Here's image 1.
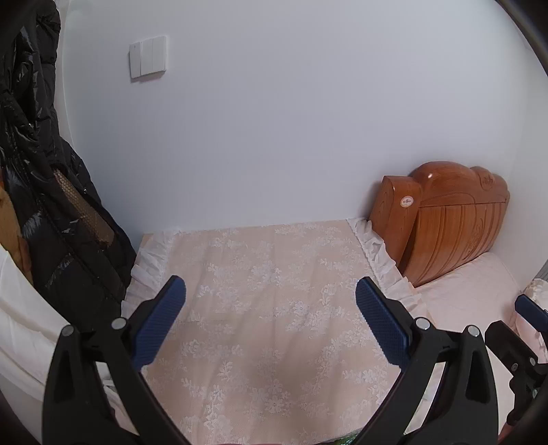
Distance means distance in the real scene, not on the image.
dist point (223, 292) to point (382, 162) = 22.8 in
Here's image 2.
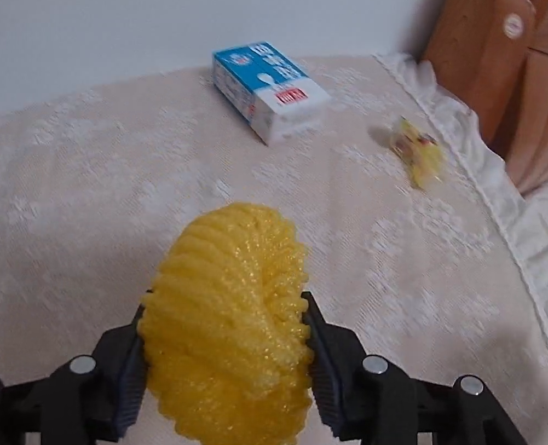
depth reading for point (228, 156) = 11.0 in
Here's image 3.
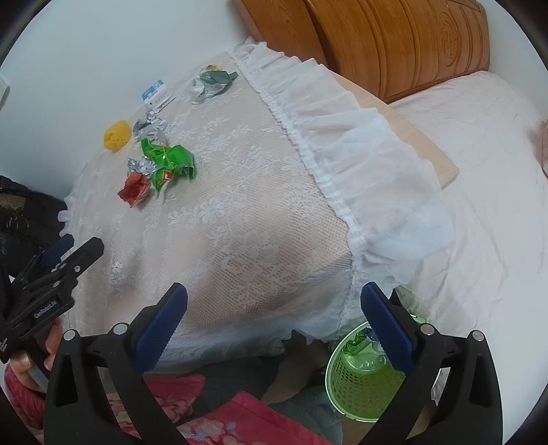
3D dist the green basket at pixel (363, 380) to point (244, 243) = 24.2 in
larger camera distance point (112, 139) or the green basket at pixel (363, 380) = the green basket at pixel (363, 380)
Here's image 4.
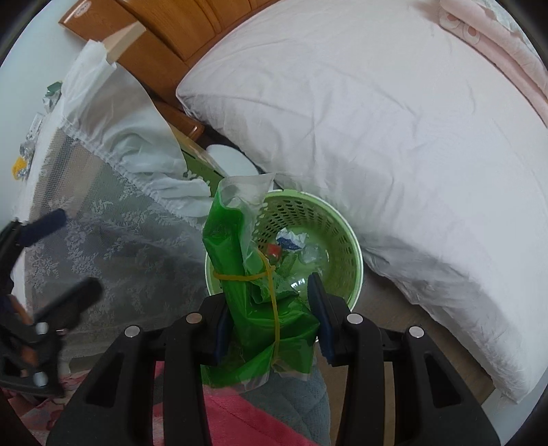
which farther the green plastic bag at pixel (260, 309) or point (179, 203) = point (179, 203)
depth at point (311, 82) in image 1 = 15.9 in
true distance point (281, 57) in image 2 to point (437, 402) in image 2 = 12.3 in
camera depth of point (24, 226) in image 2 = 8.3 in
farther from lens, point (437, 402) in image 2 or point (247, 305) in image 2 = point (247, 305) in image 2
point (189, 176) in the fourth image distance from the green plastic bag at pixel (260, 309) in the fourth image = 10.2 in
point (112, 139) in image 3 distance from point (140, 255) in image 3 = 13.0 in
